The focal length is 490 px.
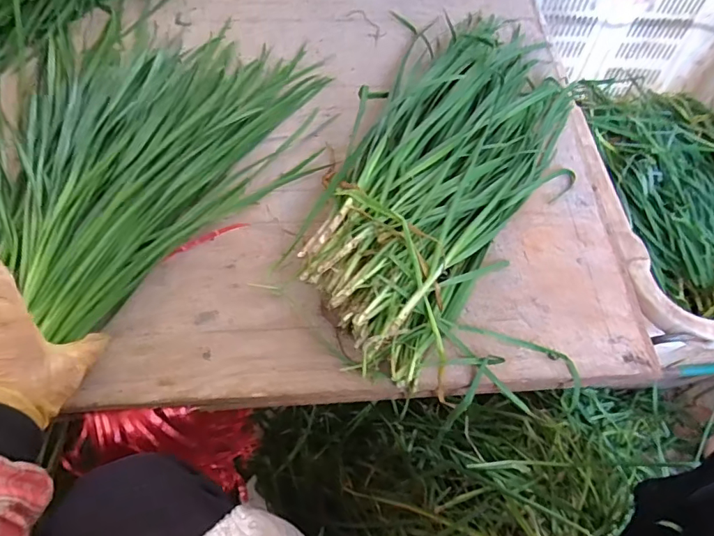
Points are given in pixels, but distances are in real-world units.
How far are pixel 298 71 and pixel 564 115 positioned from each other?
303 mm

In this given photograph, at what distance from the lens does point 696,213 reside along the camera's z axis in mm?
693

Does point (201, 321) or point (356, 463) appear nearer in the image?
point (201, 321)

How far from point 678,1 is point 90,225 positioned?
99.5 cm

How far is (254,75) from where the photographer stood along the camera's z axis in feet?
1.841

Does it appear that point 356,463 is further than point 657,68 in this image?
No

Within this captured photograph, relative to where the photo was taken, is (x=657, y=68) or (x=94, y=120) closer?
(x=94, y=120)

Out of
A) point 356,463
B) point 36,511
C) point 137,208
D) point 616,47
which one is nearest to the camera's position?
point 36,511

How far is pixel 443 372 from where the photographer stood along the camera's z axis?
0.393m

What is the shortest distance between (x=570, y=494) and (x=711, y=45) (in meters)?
0.858

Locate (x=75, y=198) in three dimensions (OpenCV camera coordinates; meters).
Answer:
(-0.236, -0.057, 0.427)

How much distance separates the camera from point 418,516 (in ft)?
1.641

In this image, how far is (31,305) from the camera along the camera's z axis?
363mm

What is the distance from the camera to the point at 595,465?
0.635m

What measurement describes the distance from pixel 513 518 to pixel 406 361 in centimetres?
23.8

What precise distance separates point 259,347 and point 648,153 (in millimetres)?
690

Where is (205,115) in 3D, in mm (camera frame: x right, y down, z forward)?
(-154, -155, 518)

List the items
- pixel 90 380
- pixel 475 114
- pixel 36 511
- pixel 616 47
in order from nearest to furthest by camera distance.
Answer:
pixel 36 511
pixel 90 380
pixel 475 114
pixel 616 47

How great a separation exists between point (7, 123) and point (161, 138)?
16.2cm

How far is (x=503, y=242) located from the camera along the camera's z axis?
0.454 m

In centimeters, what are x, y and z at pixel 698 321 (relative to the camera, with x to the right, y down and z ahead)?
(33.5, 5.3, 45.7)

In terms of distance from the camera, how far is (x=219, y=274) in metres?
0.435

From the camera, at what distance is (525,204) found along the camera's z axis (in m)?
0.475
